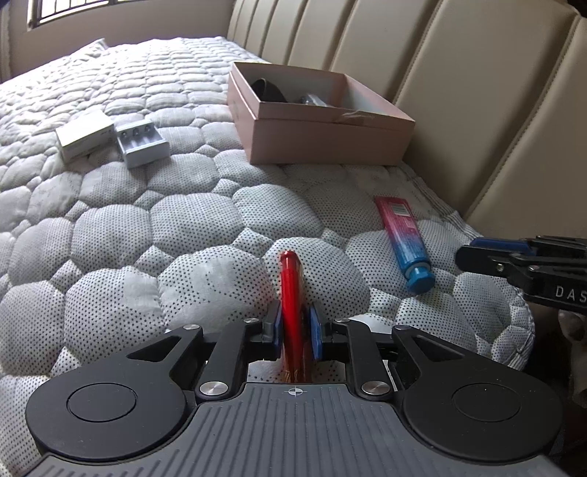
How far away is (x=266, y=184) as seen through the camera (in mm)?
250

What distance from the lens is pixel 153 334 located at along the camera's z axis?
13.1cm

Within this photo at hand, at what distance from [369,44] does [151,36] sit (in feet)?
6.283

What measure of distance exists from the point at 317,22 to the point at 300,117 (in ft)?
1.344

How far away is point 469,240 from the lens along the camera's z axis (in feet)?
0.857

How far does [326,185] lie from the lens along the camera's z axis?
0.277 metres

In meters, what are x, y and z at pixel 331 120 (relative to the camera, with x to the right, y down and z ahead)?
(0.037, -0.123, 0.258)

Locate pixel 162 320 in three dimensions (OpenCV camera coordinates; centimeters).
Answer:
(-7.6, 4.5, 14.0)

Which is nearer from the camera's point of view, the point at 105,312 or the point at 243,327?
the point at 243,327

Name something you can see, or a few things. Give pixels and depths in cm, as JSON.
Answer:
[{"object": "small white box", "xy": [83, 135], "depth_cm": 21.7}, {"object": "thin red box", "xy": [291, 312], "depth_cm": 13.4}, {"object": "open pink cardboard box", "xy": [316, 124], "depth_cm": 25.6}, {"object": "red-to-blue tube", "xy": [403, 239], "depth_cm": 22.1}, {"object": "grey battery charger", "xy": [141, 145], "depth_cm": 23.9}, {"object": "padded beige headboard", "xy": [476, 91], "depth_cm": 23.3}]

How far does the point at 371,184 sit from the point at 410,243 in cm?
10.0

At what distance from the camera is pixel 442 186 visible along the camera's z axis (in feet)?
1.020

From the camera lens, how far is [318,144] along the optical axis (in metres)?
0.277

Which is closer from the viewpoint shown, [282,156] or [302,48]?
[282,156]

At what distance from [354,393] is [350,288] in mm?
129

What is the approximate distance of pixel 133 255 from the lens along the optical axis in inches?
6.58

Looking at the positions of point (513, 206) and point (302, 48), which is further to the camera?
point (302, 48)

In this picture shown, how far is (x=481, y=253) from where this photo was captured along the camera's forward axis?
0.163 metres
